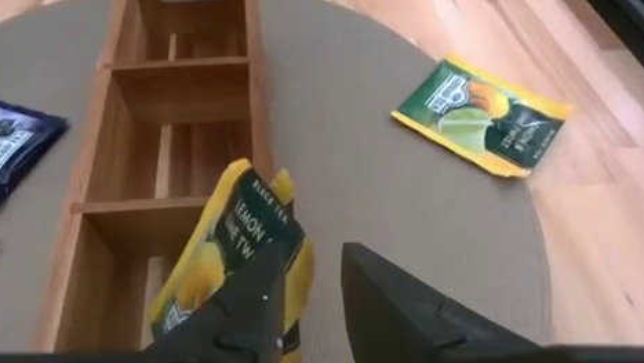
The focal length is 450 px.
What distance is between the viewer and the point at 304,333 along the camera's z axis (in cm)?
18.4

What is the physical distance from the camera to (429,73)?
281mm

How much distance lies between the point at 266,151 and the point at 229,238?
0.05 metres

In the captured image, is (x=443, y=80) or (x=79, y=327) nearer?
(x=79, y=327)

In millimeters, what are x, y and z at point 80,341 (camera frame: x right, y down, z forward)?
(-81, 54, 143)

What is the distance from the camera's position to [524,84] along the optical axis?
281 millimetres

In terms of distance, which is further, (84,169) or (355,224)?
(355,224)

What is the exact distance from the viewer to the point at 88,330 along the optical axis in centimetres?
14.9

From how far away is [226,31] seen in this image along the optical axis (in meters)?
0.28

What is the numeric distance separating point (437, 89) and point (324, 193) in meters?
0.10

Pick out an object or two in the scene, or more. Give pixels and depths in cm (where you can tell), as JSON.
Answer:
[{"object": "yellow-green tea packet", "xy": [230, 258]}, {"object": "round mat", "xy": [417, 196], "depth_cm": 22.8}, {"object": "wooden tray", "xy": [135, 141], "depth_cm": 21.7}]

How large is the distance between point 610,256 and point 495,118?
0.283 ft

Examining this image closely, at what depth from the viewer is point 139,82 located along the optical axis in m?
0.21

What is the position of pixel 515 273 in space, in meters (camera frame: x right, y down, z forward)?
(0.085, 0.041, 0.207)

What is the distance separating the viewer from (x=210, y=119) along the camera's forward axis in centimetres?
23.2

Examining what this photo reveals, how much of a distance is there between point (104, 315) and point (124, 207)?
0.04 m

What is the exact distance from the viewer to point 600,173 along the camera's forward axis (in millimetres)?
245
